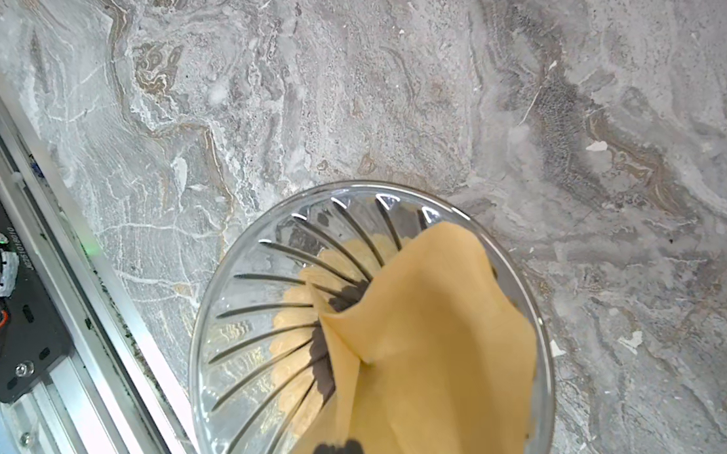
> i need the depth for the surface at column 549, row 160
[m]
Close to 0.308 metres.
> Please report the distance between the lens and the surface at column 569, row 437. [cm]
Somewhere near 28.2 centimetres.
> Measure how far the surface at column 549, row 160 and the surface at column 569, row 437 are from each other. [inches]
Roughly 6.5 inches in a straight line.
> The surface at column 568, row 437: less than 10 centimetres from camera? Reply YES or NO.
NO.
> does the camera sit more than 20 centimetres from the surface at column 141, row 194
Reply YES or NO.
YES.
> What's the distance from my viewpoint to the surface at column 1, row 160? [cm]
Close to 38.0 centimetres.
